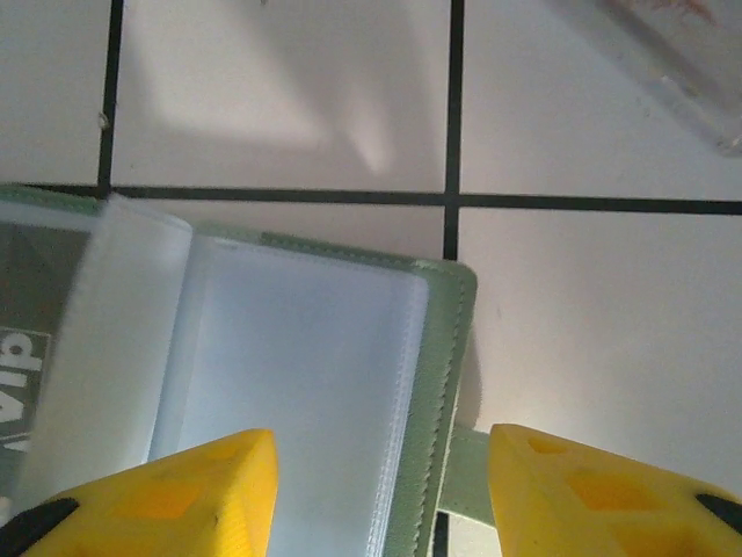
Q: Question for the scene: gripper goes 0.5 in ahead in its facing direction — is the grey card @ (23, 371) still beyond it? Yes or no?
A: Yes.
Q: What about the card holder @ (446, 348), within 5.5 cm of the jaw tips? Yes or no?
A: Yes.
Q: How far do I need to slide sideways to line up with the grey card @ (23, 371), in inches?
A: Left 3.7 in.
